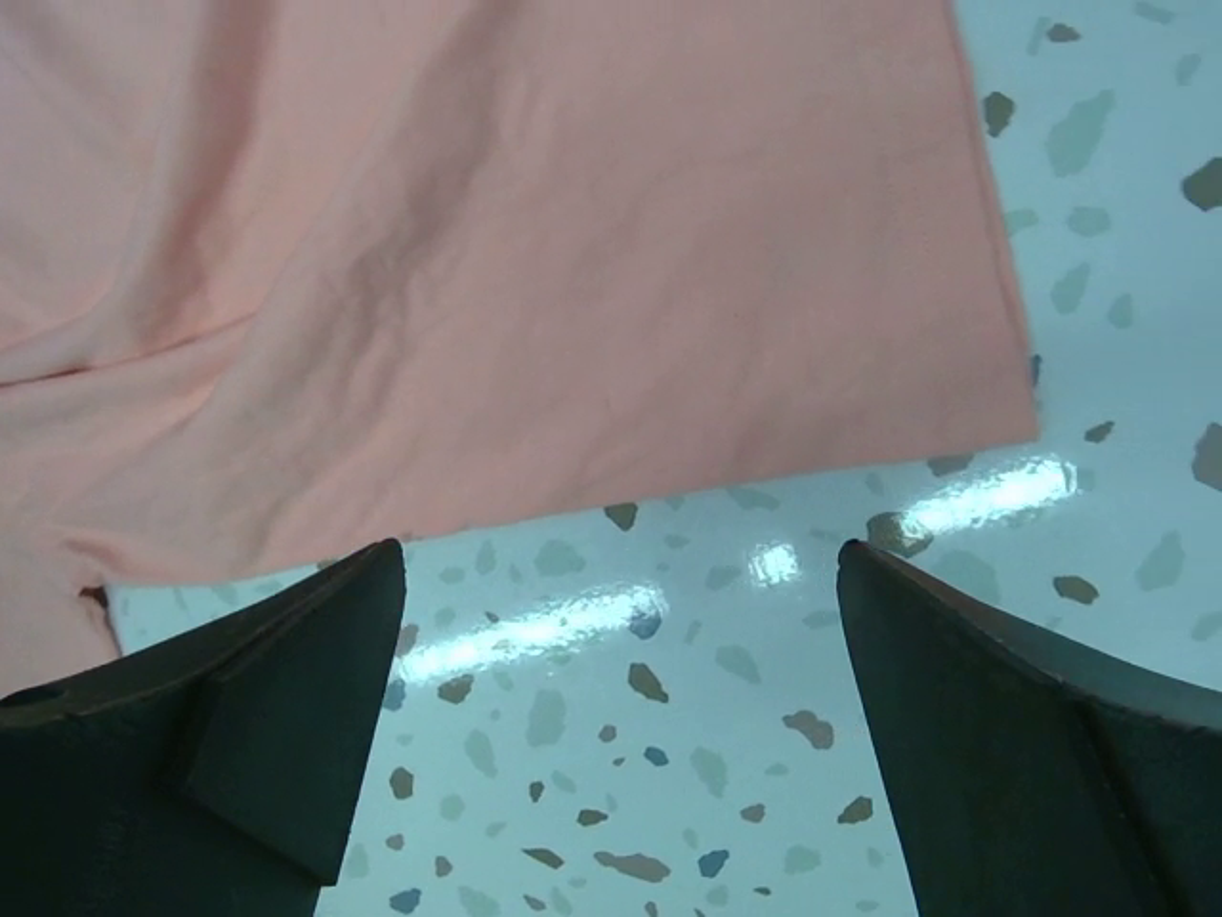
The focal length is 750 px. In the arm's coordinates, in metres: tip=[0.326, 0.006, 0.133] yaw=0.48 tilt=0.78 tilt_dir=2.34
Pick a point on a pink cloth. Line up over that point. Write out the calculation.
Pink cloth: at (363, 272)
Spot straight below the gripper: (713, 474)
Gap right in the picture ≈ -0.134 m
Gap up in the picture ≈ 0.073 m
Picture right, in the arm's axes = (cos(yaw), sin(yaw)) = (cos(0.48), sin(0.48)) = (0.887, 0.462)
Picture up, in the arm's axes = (-sin(yaw), cos(yaw)) = (-0.462, 0.887)
Move = gap right * picture right + gap up * picture up = -0.134 * (0.887, 0.462) + 0.073 * (-0.462, 0.887) = (-0.153, 0.003) m
Goal = tip + move = (0.326, 0.006) + (-0.153, 0.003) = (0.173, 0.009) m
Length of the move = sqrt((-0.153)^2 + 0.003^2) = 0.153 m
Lined up before moving (within 0.02 m)? 0.153 >= 0.02, so no
